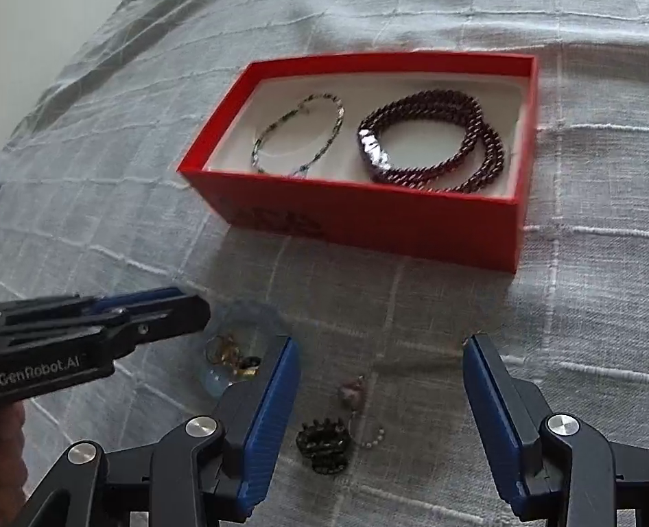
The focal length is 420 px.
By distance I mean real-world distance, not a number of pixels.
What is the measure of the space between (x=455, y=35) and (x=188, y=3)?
44.2cm

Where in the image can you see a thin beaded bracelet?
(302, 143)

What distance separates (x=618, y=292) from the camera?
15.4 centimetres

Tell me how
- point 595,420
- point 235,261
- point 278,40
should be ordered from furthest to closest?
point 278,40 > point 235,261 > point 595,420

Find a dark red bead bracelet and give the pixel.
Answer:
[435,150]

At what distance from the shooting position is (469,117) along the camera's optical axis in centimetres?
18.3

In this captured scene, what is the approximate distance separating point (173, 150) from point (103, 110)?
23.1 cm

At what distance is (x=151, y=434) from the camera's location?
21.9 centimetres

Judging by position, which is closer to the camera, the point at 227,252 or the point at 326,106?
the point at 326,106

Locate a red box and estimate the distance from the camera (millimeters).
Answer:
(381, 222), 187 millimeters

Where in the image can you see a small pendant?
(353, 390)

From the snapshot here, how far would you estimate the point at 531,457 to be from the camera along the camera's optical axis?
0.069 metres

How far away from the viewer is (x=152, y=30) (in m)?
0.521

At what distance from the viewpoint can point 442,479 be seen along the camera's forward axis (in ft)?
0.504

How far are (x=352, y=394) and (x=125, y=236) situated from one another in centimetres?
22.7

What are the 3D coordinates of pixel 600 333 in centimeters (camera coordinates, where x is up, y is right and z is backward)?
(-3.2, 11.5, -15.0)

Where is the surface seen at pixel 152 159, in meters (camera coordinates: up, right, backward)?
(0.090, -0.156, -0.350)

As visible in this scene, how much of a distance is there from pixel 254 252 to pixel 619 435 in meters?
0.211

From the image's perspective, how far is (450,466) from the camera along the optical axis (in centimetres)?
15.5

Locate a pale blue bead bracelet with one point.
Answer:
[339,123]

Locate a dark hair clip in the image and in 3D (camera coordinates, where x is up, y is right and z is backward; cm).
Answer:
(322, 445), at (-7.9, -0.3, -17.3)

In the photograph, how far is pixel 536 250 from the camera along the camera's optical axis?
0.181 m

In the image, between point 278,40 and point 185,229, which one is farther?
point 278,40
